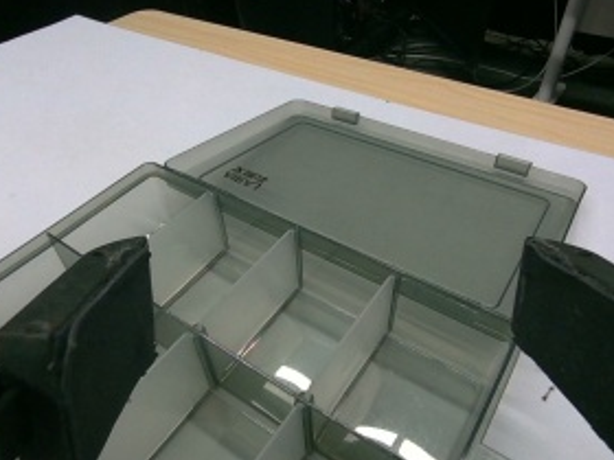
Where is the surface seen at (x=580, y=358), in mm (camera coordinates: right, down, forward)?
(44, 21, 77)

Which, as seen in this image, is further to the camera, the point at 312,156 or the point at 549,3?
the point at 549,3

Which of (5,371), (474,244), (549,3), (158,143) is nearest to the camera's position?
(5,371)

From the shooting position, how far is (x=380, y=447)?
0.460 ft

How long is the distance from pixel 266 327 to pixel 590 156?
235 millimetres

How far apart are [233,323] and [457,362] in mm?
94

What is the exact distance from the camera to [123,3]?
1.188 metres

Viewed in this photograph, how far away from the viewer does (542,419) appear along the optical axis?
18.7 centimetres

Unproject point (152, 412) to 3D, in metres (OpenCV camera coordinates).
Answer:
(-0.055, 0.066, 0.168)

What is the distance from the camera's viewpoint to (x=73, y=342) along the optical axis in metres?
0.063

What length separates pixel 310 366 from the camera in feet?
0.677

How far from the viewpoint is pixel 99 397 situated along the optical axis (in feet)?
0.235

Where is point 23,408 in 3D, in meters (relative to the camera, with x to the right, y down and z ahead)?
(-0.038, 0.024, 0.062)

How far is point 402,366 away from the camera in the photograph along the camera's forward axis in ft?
0.669

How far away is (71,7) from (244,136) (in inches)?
38.89

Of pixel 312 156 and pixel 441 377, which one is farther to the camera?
pixel 312 156

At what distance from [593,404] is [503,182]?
234 mm

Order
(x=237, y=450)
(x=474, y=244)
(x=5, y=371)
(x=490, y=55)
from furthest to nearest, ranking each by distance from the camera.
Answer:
(x=490, y=55), (x=474, y=244), (x=237, y=450), (x=5, y=371)

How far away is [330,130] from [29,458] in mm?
295

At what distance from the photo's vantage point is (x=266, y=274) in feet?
0.665

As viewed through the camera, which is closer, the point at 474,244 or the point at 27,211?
the point at 474,244

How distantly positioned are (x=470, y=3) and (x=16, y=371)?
1.675 meters

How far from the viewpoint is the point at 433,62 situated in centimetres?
178.9
